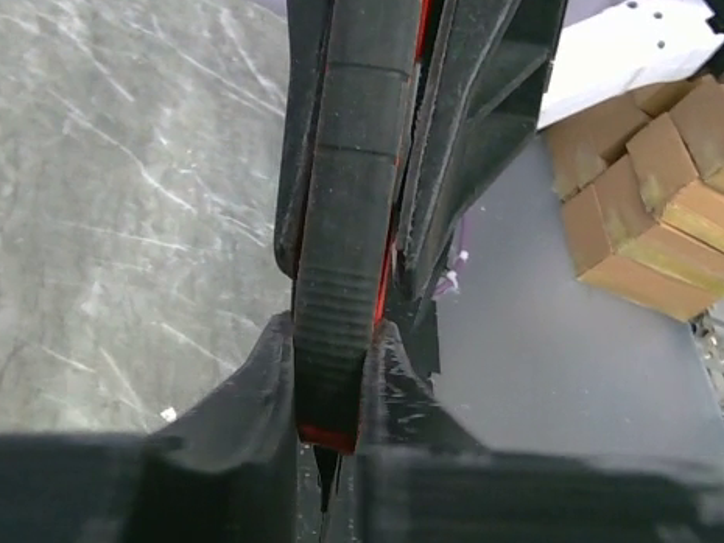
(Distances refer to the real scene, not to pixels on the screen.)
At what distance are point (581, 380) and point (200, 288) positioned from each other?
0.36 metres

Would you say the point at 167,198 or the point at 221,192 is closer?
the point at 167,198

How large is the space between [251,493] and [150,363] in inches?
13.62

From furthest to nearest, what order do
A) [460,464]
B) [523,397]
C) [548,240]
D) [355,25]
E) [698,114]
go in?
[548,240], [698,114], [523,397], [355,25], [460,464]

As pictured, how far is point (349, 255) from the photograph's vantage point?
0.12m

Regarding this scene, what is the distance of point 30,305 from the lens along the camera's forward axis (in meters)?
0.35

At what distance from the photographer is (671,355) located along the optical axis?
665mm

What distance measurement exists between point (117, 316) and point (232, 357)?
0.07m

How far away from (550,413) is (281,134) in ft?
1.09

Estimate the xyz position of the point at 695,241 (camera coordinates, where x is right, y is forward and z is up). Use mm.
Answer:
(326, 592, 29)

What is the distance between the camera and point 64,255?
37.2cm

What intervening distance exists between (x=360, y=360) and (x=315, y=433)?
0.118 ft

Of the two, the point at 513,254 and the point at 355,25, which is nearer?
the point at 355,25

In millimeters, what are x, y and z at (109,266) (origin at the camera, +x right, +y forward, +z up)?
(-159, 383, 3)

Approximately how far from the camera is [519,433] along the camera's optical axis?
0.49 metres

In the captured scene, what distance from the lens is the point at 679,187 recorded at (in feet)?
1.78

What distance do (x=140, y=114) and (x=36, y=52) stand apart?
0.272 ft

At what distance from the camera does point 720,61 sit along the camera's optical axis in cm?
43.8

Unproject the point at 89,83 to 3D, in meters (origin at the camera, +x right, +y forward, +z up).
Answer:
(-0.202, 0.447, 0.140)

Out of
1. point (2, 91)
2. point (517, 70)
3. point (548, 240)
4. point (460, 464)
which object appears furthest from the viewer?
point (548, 240)

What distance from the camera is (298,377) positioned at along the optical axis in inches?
4.07

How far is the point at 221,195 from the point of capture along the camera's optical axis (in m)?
0.46

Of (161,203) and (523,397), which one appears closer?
(161,203)
